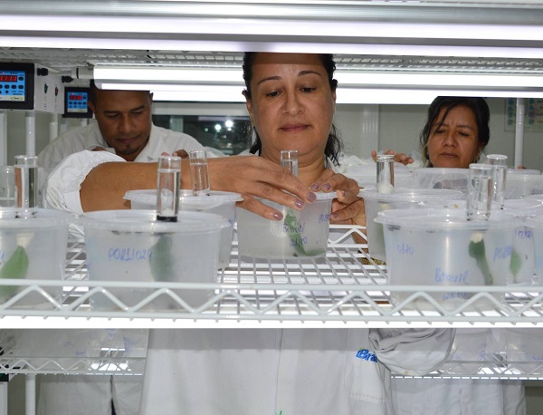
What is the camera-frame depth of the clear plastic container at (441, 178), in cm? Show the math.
Opposite edges: (414, 178), (467, 181)
True size parallel to the image plane ≈ 10.7 cm
Size in pixels = √((467 - 414)² + (181 - 178)²) = 53 px
Focal length ≈ 650 px
Distance from the camera = focal length × true size / size in pixels = 650 × 10.7 / 53 = 131.2 cm
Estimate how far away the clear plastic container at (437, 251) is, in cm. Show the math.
Opposite edges: (376, 220), (515, 220)
True size parallel to the image plane ≈ 15.9 cm
Size in pixels = 515 - 376 = 139 px
Distance from the camera = focal length × true size / size in pixels = 650 × 15.9 / 139 = 74.4 cm
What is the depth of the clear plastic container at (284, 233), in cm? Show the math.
Opposite edges: (237, 229), (329, 226)
True size parallel to the image plane ≈ 13.2 cm
Size in pixels = √((329 - 237)² + (229 - 226)²) = 92 px
Distance from the camera = focal length × true size / size in pixels = 650 × 13.2 / 92 = 93.3 cm
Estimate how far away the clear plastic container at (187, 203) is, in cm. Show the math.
Opposite edges: (124, 197), (235, 217)
True size parallel to the image plane ≈ 15.1 cm
Size in pixels = √((235 - 124)² + (217 - 197)²) = 113 px
Distance from the camera = focal length × true size / size in pixels = 650 × 15.1 / 113 = 86.9 cm
